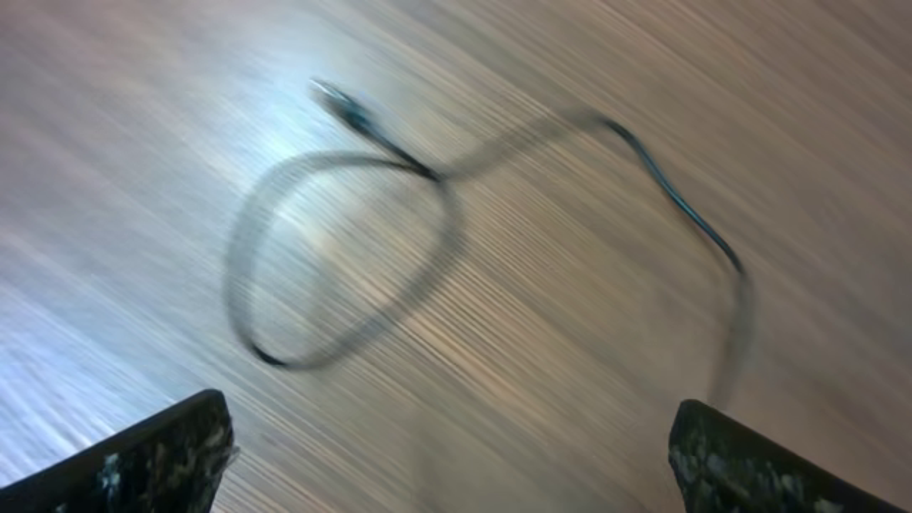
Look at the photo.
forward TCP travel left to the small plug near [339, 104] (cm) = 18
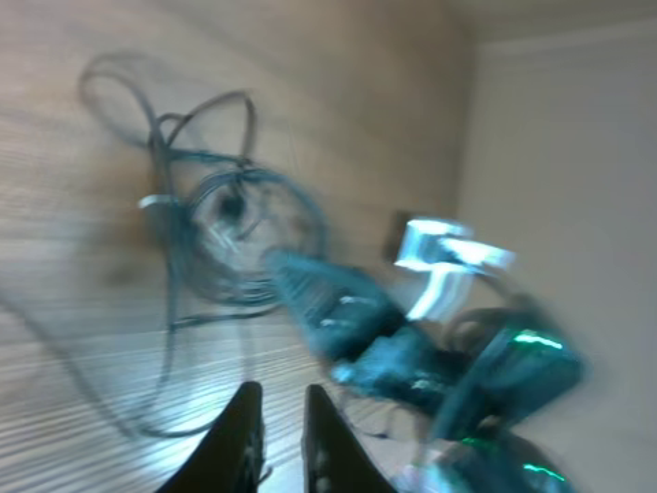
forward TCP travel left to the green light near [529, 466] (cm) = 13
